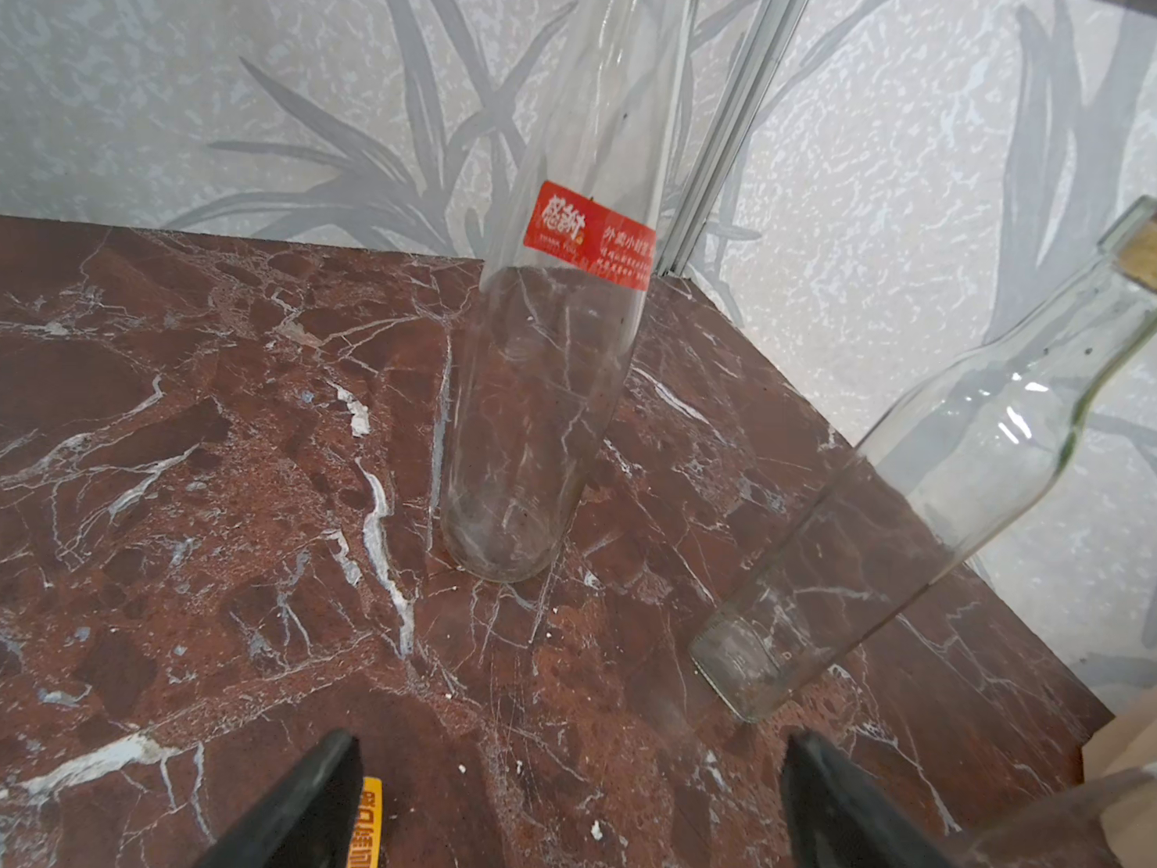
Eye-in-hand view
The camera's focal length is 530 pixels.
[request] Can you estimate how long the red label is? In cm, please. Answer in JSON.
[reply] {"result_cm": 4.6}
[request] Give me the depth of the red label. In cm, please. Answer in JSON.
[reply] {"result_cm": 18.1}
